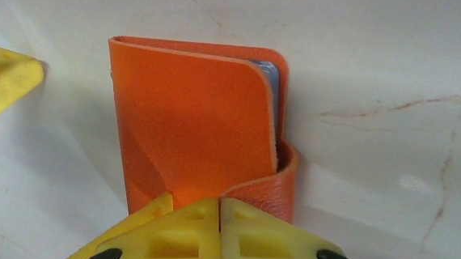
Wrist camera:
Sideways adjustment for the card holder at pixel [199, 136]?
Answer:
Left 0.3 inches.
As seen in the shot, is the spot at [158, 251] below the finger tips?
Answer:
Yes.
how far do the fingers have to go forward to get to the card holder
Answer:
1.0 inches.
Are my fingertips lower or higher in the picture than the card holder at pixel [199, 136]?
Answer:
Lower.
